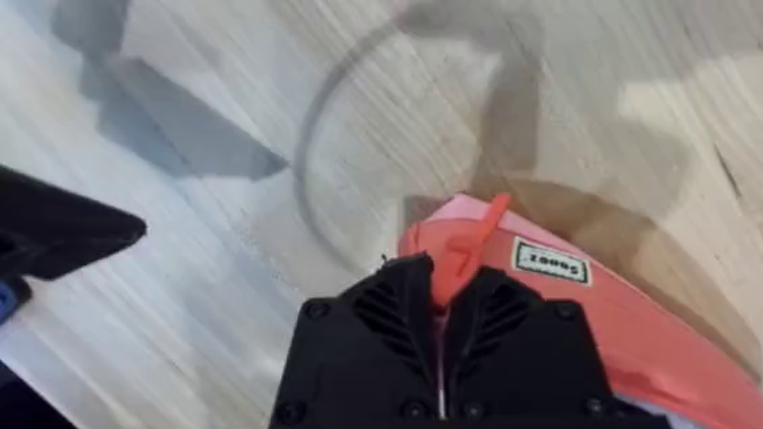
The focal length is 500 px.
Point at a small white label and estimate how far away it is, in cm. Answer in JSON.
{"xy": [539, 259], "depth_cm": 21.6}
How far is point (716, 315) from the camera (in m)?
0.27
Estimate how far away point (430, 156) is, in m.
0.25
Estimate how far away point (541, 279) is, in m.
0.21
